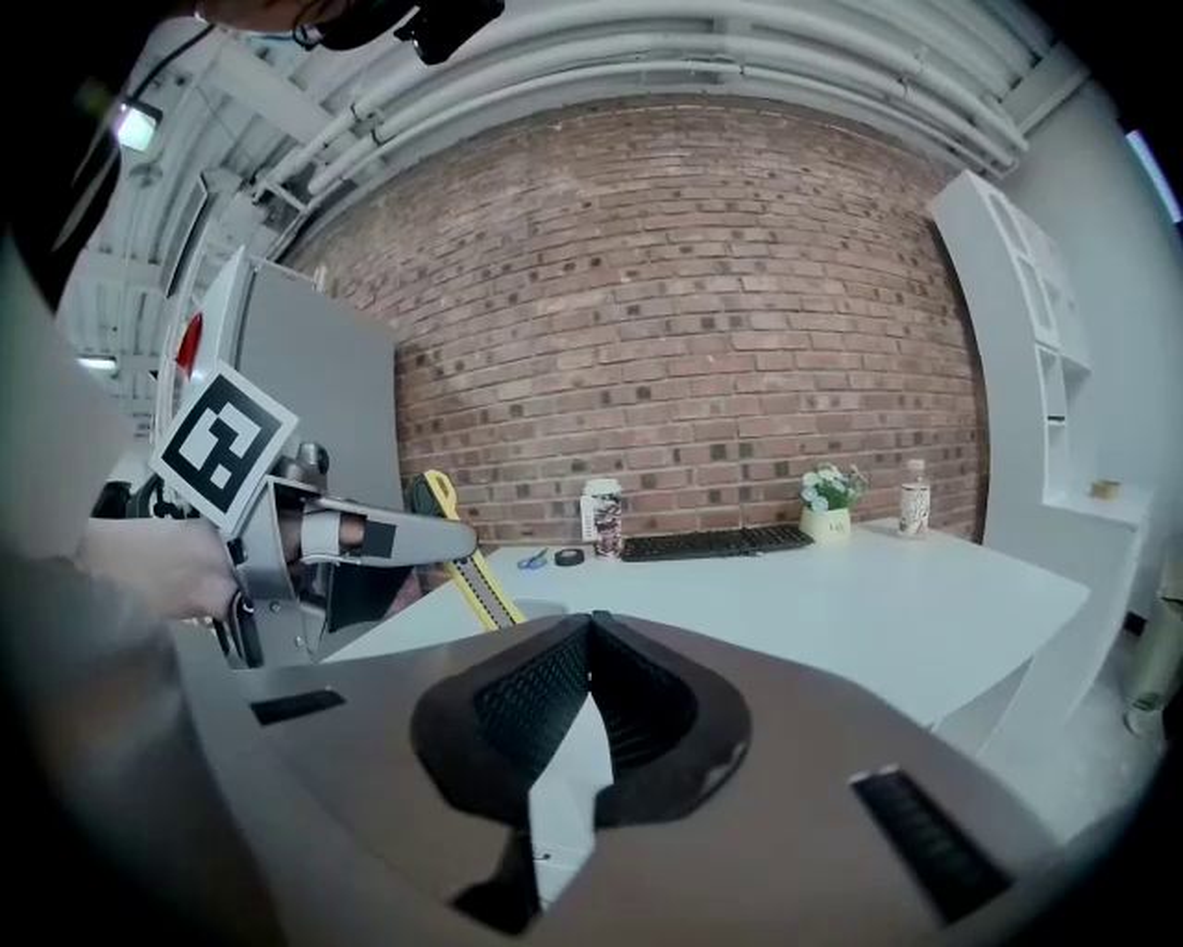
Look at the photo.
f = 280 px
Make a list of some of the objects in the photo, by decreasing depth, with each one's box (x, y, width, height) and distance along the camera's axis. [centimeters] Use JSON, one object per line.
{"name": "patterned bottle", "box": [580, 479, 41, 80], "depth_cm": 61.2}
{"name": "black keyboard", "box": [621, 525, 192, 37], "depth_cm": 57.6}
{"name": "white flower pot", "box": [800, 507, 52, 37], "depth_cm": 51.6}

